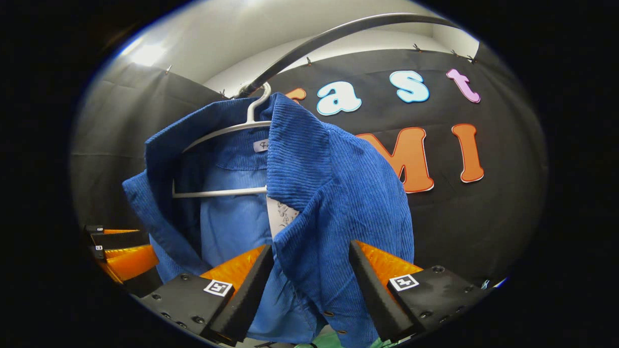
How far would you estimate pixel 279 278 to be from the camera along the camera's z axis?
19.3 centimetres

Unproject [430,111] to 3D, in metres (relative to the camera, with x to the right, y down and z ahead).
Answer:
(0.595, -0.351, 0.572)

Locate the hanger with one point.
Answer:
(219,192)

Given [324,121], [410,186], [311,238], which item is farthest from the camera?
[324,121]

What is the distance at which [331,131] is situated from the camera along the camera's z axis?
0.655 ft

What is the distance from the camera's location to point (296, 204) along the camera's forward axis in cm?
17.1

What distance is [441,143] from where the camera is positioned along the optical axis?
54.9 centimetres

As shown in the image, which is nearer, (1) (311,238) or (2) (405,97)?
(1) (311,238)

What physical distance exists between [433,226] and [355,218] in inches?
26.80

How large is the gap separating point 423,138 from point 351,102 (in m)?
0.400

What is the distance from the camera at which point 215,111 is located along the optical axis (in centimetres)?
18.2

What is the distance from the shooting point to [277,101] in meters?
0.173

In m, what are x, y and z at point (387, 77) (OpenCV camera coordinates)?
(0.434, -0.608, 0.670)

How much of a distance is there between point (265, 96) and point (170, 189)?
0.220 meters

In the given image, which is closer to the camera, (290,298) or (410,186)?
(290,298)

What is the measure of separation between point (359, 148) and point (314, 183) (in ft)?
0.260

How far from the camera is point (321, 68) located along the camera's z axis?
795 millimetres

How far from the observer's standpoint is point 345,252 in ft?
0.610
